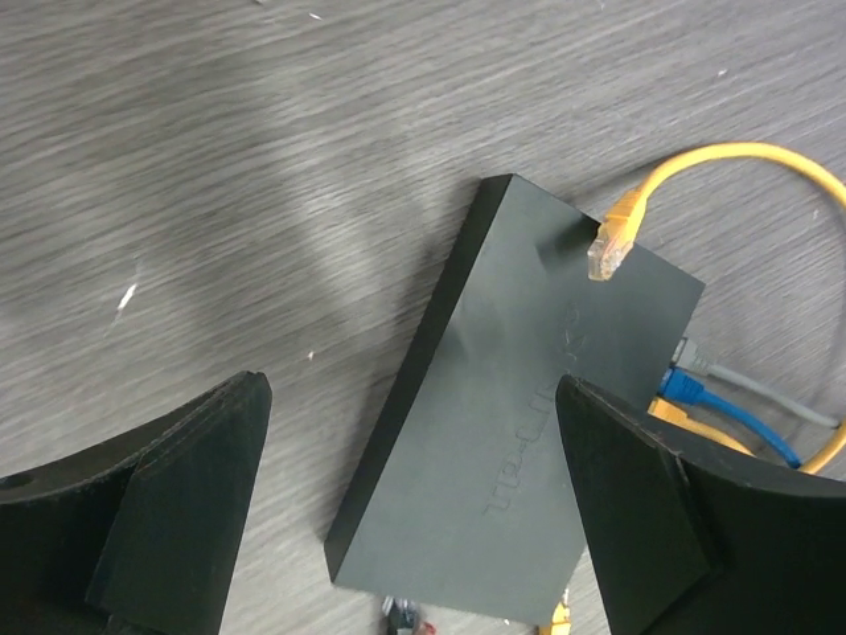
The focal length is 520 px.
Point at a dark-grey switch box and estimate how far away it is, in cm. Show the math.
Location: (456, 516)
Endpoints: (427, 602), (597, 225)
Span in pixels = sqrt((597 - 427)^2 + (602 - 225)^2) = 414 px
Physical span: about 15.5 cm
Distance from the camera = focal length * physical span / span in pixels = 520 * 15.5 / 414 = 19.5 cm
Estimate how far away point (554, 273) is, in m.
0.187
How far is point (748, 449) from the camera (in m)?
0.269
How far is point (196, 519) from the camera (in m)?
0.099
